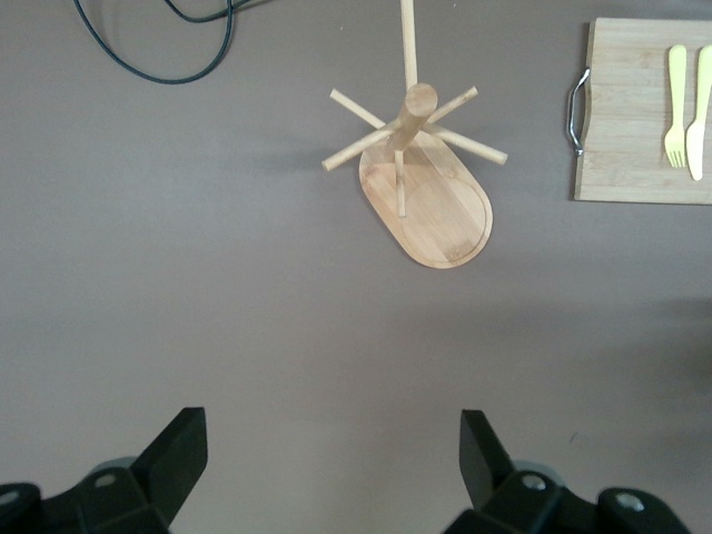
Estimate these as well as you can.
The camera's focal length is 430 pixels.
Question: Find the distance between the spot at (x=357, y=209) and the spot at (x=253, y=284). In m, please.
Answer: approx. 0.186 metres

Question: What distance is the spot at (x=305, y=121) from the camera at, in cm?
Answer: approx. 60.0 centimetres

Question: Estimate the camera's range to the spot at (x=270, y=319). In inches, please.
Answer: approx. 25.0 inches

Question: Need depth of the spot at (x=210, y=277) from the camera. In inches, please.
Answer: approx. 24.6 inches

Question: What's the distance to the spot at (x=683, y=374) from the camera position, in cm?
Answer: approx. 64.8 centimetres

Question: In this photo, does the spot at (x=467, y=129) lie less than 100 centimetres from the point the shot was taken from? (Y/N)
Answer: Y

